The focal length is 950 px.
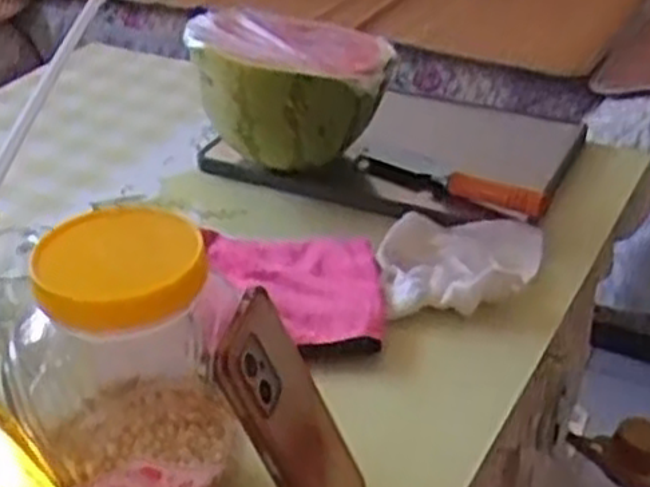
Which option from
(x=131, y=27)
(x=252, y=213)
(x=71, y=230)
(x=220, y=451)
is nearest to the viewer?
(x=71, y=230)

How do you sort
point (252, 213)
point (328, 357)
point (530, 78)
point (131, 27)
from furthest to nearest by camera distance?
point (131, 27), point (530, 78), point (252, 213), point (328, 357)

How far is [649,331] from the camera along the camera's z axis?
54.97 inches

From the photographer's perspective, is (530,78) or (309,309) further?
(530,78)

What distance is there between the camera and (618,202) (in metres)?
0.89

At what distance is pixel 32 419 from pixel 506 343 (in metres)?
0.38

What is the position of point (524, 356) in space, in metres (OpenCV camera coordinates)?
(0.154, 0.087, 0.744)

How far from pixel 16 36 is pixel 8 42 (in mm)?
18

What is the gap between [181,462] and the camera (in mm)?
568

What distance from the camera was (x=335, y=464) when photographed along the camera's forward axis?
550 mm

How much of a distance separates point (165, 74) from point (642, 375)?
2.686 ft

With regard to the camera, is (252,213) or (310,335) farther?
(252,213)

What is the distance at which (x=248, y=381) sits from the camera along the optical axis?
1.632ft

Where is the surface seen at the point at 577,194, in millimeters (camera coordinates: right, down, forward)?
(229, -45, 878)

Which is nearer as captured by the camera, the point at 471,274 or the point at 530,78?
the point at 471,274

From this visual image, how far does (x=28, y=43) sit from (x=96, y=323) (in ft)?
4.51

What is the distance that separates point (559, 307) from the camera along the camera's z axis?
2.516 ft

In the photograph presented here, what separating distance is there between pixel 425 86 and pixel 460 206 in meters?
0.57

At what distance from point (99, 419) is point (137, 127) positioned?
53.8 centimetres

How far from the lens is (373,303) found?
752mm

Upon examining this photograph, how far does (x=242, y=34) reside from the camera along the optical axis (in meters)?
0.89

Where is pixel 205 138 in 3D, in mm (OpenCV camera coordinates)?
(-126, -111, 990)

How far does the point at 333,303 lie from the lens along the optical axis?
2.463 feet
